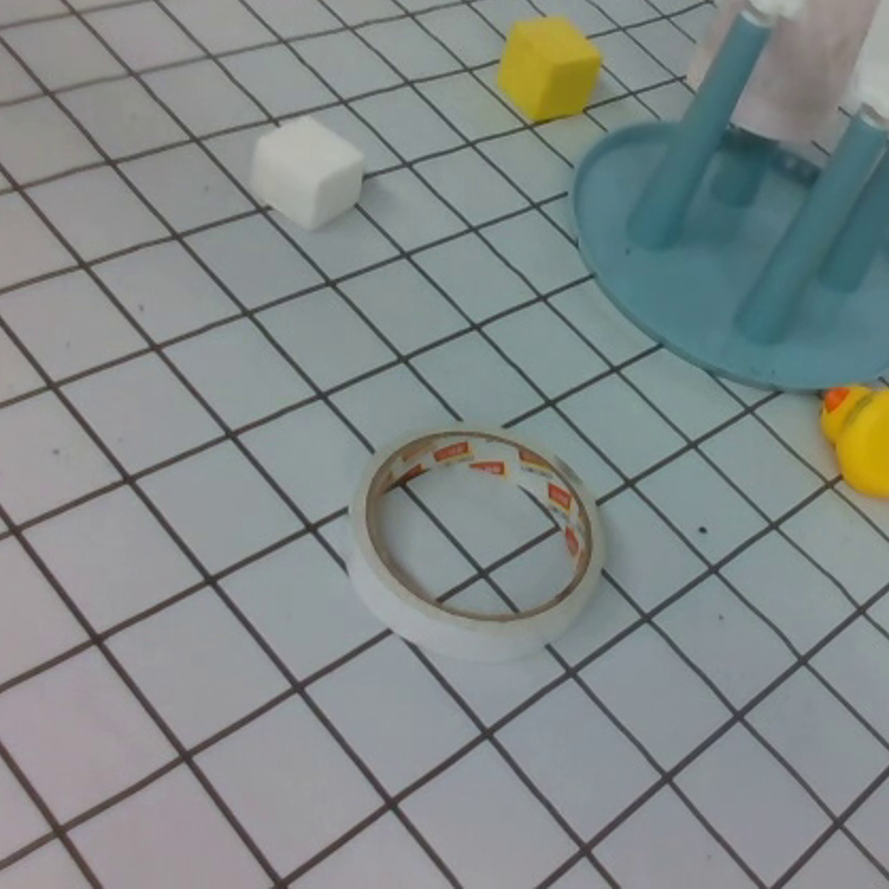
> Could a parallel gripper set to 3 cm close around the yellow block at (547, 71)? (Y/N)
N
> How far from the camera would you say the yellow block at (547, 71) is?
Roughly 0.650 m from the viewpoint.
